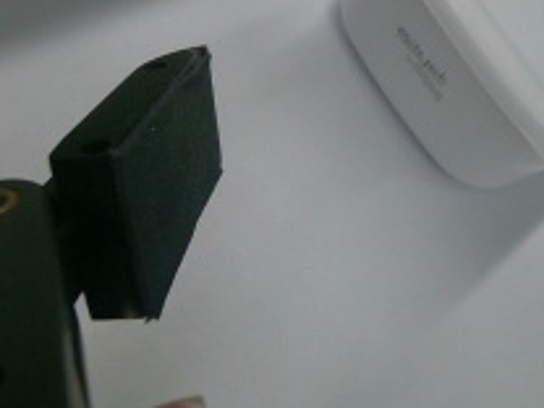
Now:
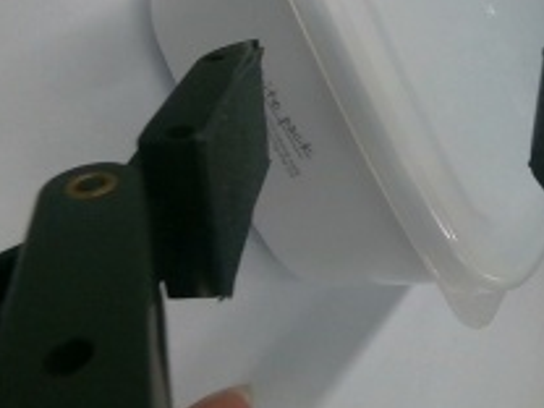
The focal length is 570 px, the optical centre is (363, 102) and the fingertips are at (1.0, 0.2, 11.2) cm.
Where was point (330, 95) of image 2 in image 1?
[450, 40]
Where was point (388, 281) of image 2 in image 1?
[535, 168]
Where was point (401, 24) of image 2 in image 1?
out of view
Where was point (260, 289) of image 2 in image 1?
[425, 196]
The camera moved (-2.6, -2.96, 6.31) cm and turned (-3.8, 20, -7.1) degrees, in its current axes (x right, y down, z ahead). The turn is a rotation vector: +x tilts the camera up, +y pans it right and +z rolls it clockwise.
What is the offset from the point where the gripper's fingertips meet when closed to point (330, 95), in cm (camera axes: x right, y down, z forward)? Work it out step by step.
In image 1: (450, 40)
Lens distortion: small
Corrected for the turn = (450, 40) rotated by (3.8, -20, 7.1) degrees = (259, 0)
Parallax in y = 0 - 95 = -95 px
Pixels from centre = 0 - 102 = -102 px
Depth = (focal length * move down - pixels from centre * move ahead) / parallax = (570 * (-2.96) - (-102) * 6.31) / (-95) = (-1687.2 - (-643.62)) / (-95) = -1043.58 / (-95) = 11.0 cm
Right of the camera = (x - centre x) * depth / focal length = (330 - 363) * 11.0 / 570 = -0.6 cm
Down from the camera = (y - centre y) * depth / focal length = (95 - 102) * 11.0 / 570 = -0.1 cm
Offset = (right, down, depth) - fingertips = (-0.6, -0.1, 11.0) - (1.0, 0.2, 11.2) = (-1.6, -0.3, -0.2) cm
Would closing now pinch that exact spot? yes
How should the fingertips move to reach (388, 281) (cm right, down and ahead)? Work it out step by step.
In image 1: (535, 168)
Lens distortion: small
Corrected for the turn = (535, 168) rotated by (3.8, -20, 7.1) degrees = (324, 136)
Parallax in y = 136 - 281 = -145 px
Pixels from centre = 136 - 102 = 34 px
Depth = (focal length * move down - pixels from centre * move ahead) / parallax = (570 * (-2.96) - 34 * 6.31) / (-145) = (-1687.2 - 214.54) / (-145) = -1901.74 / (-145) = 13.1 cm
Right of the camera = (x - centre x) * depth / focal length = (388 - 363) * 13.1 / 570 = 0.6 cm
Down from the camera = (y - centre y) * depth / focal length = (281 - 102) * 13.1 / 570 = 4.1 cm
Offset = (right, down, depth) - fingertips = (0.6, 4.1, 13.1) - (1.0, 0.2, 11.2) = (-0.4, 3.9, 1.9) cm
Would closing now pinch that exact spot? no
